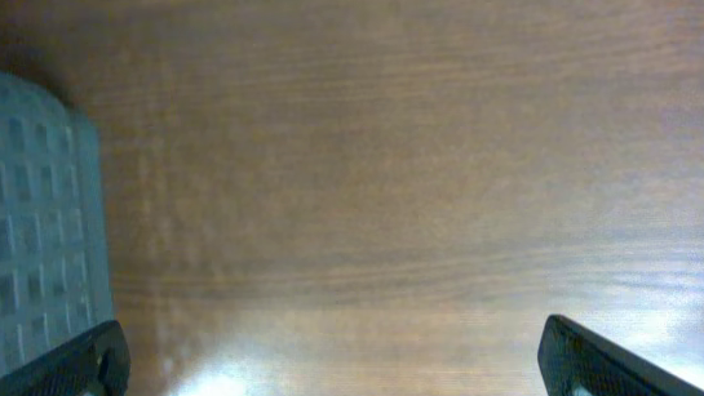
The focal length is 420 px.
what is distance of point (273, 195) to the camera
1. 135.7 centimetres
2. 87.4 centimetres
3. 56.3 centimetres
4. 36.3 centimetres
4
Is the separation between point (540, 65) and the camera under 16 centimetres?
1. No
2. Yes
1
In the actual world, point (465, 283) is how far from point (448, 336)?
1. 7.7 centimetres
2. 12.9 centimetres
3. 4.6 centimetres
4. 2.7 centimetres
3
